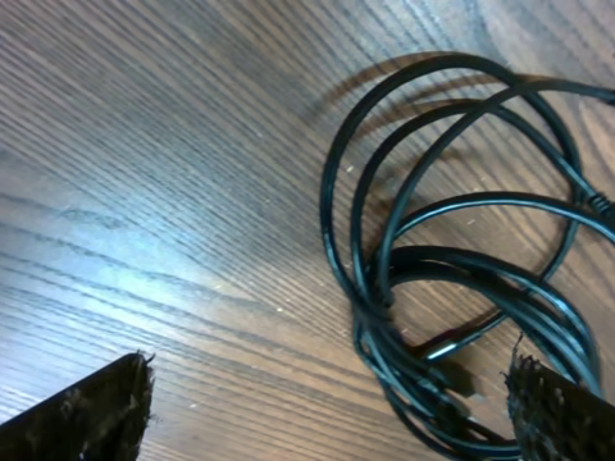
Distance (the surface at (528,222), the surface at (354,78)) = 11 cm
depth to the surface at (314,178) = 18 cm
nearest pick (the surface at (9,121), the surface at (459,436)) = the surface at (9,121)
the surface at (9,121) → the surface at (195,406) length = 17 cm
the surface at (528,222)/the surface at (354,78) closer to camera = the surface at (354,78)
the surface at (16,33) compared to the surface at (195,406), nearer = the surface at (16,33)
